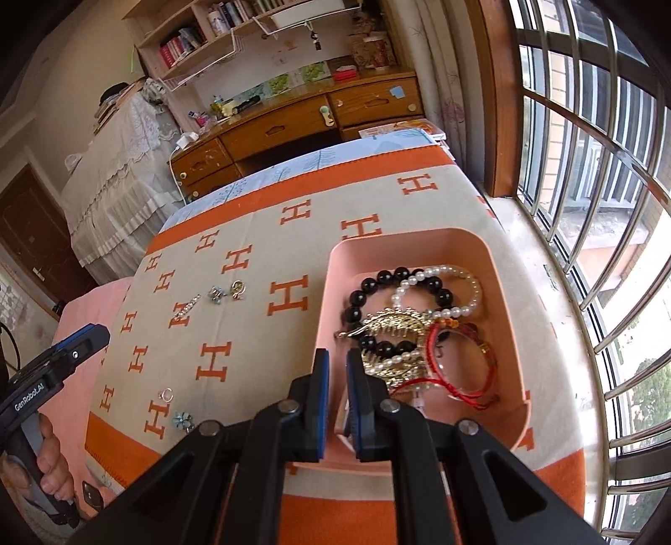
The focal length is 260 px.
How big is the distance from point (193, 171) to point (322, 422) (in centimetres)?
131.5

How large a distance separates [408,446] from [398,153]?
0.427 metres

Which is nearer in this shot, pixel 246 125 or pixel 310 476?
pixel 310 476

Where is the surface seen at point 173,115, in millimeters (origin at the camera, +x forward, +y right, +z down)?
(963, -903, -963)

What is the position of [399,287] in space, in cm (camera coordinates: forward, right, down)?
(21.2, 5.4, -0.1)

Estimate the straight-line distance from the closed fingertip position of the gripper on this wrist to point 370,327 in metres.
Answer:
0.073

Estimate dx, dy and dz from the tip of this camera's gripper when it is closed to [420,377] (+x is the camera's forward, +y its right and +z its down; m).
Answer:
(0.020, 0.052, 0.019)

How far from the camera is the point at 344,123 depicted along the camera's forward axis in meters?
0.844

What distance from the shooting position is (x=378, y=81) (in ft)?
2.266

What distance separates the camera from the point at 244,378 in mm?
222

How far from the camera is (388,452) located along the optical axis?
64 mm

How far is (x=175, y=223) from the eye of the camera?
527 mm

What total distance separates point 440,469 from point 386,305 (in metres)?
0.172

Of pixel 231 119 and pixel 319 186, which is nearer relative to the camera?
pixel 319 186

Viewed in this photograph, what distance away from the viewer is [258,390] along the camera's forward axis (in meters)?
0.211

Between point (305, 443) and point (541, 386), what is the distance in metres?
0.178

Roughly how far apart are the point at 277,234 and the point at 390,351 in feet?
0.761

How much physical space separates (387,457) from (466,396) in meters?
0.103

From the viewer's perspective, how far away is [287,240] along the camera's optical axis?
323 millimetres

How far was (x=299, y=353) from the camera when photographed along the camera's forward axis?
0.222 meters

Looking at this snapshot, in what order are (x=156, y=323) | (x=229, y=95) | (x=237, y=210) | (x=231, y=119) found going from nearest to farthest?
(x=156, y=323)
(x=237, y=210)
(x=231, y=119)
(x=229, y=95)

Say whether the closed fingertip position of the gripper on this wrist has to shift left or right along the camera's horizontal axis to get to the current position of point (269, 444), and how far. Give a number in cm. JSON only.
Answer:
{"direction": "left", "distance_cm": 2.0}

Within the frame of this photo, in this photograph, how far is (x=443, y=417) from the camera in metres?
0.151

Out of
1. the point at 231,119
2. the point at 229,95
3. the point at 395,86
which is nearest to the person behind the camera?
the point at 395,86

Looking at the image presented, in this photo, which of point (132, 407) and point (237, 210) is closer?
point (132, 407)

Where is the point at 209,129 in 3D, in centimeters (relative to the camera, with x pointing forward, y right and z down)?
(104.6, -67.1, -84.6)

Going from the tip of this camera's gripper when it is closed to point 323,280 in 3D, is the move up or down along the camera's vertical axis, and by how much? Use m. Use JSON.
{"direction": "up", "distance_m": 0.045}
